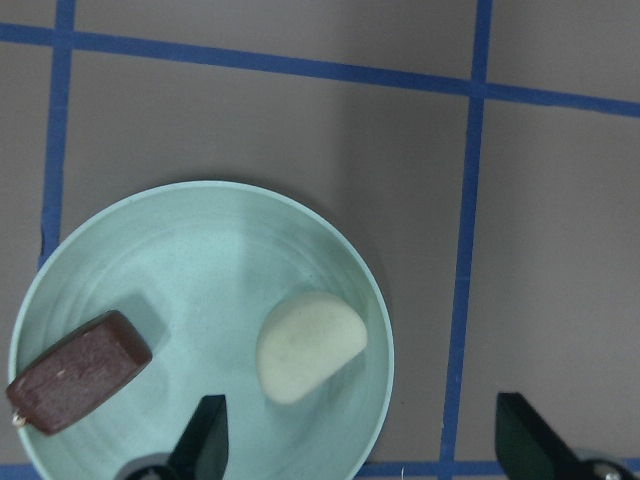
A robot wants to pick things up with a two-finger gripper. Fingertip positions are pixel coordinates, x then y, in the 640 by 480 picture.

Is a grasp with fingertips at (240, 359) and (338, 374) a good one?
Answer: Yes

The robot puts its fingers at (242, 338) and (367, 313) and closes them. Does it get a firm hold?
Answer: Yes

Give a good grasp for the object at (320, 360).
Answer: [[241, 379], [358, 287]]

